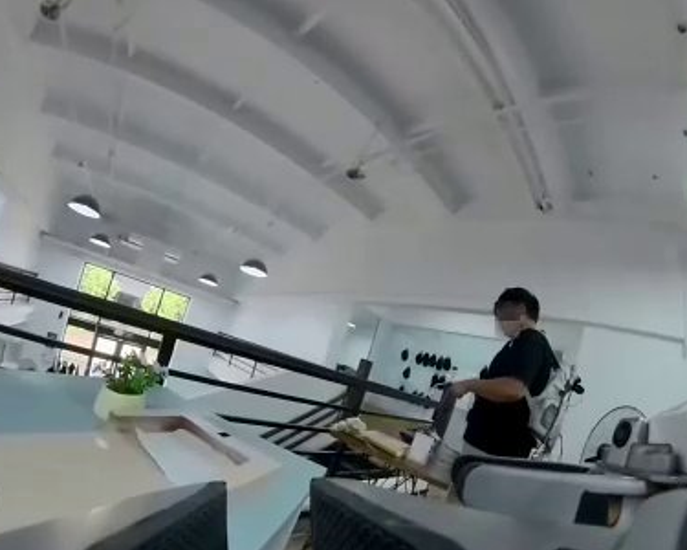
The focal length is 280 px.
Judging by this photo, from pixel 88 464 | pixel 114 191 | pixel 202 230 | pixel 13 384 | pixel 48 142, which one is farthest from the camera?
pixel 202 230

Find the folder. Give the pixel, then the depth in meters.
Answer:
[76, 473], 0.217 meters

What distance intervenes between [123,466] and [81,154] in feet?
20.65

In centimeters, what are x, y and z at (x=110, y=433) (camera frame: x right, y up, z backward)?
(-47.4, -31.1, -37.6)

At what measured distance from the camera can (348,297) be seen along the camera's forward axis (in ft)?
15.87

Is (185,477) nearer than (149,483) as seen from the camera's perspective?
No

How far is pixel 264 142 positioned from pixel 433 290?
119.42 inches

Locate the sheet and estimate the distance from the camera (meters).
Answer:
[196,448], 0.496 meters

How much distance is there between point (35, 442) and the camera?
0.717ft

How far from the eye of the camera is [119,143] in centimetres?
372.5

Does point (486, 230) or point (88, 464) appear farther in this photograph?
point (486, 230)

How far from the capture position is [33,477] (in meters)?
0.16

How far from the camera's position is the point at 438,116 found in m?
2.95

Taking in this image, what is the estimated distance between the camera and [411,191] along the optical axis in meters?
4.29

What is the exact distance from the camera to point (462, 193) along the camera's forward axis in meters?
3.92

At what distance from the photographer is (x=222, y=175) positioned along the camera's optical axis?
4.69 meters

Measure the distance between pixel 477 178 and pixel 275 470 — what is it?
3955 millimetres

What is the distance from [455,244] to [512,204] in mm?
928

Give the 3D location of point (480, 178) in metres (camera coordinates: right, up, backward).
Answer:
(1.724, 1.234, -3.551)
